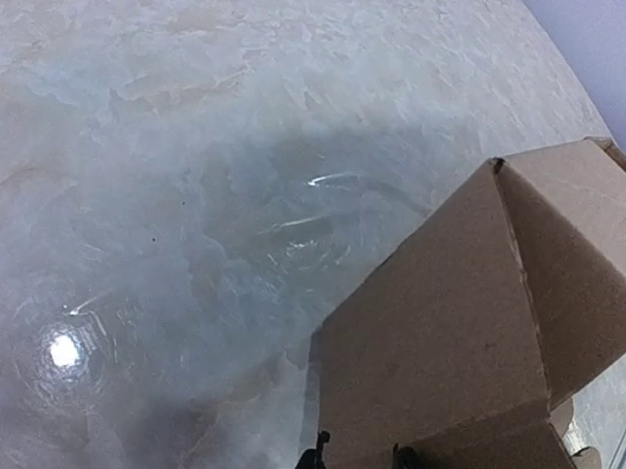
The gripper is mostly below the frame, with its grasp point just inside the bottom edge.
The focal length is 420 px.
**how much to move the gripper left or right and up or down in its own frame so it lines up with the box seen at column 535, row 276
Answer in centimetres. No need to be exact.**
Right 4 cm and up 4 cm.

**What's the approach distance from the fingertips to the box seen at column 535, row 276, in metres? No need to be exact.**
0.02 m.

